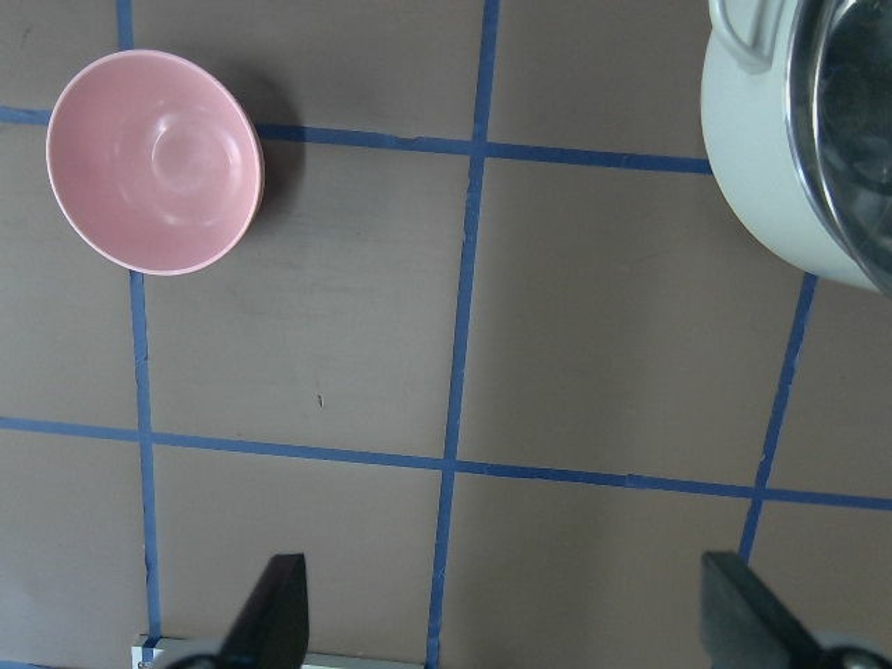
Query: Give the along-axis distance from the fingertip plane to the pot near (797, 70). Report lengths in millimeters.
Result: Around 157 millimeters to go.
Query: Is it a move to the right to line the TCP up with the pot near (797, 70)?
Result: yes
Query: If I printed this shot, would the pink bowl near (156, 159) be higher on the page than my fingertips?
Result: Yes.
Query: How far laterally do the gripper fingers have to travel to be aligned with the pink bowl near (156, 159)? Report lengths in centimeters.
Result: 21.0 centimeters left.
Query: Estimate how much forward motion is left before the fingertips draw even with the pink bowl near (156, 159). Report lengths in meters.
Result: The pink bowl near (156, 159): 0.291 meters.
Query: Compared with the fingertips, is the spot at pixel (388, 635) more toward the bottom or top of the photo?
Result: The spot at pixel (388, 635) is closer to the bottom edge than the fingertips.
